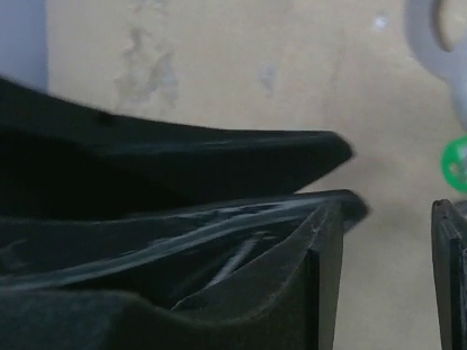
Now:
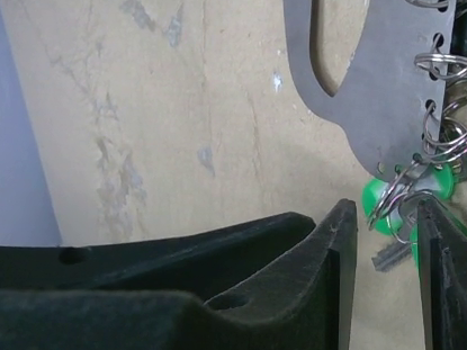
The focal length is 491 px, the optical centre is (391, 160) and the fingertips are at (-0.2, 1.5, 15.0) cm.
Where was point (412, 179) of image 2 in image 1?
out of view
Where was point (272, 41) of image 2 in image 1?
out of view
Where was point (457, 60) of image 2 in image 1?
out of view
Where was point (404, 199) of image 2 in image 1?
out of view
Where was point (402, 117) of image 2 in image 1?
out of view
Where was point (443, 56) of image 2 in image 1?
out of view
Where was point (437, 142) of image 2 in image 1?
out of view
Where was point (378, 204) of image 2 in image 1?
[462, 161]
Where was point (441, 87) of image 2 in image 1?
out of view
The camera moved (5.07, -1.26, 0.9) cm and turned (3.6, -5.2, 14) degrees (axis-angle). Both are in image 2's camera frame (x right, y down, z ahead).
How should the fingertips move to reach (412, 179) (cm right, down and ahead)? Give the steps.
Same point in image 1: out of view, so can't triangulate
Estimated depth ≈ 16.5 cm
Right of the camera = (x - centre x) · depth / focal length = (412 - 391) · 16.5 / 491 = 0.7 cm
Down from the camera = (y - centre y) · depth / focal length = (179 - 160) · 16.5 / 491 = 0.6 cm
From the fingertips = (right, down, depth) - fingertips = (0.7, 0.6, 16.5) - (-0.2, 1.5, 15.0) = (0.9, -0.9, 1.5) cm
Would the fingertips close on that exact spot? no
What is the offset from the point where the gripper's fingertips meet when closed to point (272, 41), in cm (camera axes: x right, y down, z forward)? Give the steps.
Same point in image 1: out of view, so can't triangulate
Estimated depth ≈ 20.4 cm
Right of the camera = (x - centre x) · depth / focal length = (272 - 391) · 20.4 / 491 = -4.9 cm
Down from the camera = (y - centre y) · depth / focal length = (41 - 160) · 20.4 / 491 = -4.9 cm
From the fingertips = (right, down, depth) - fingertips = (-4.9, -4.9, 20.4) - (-0.2, 1.5, 15.0) = (-4.7, -6.4, 5.4) cm
Would the fingertips close on that exact spot? no
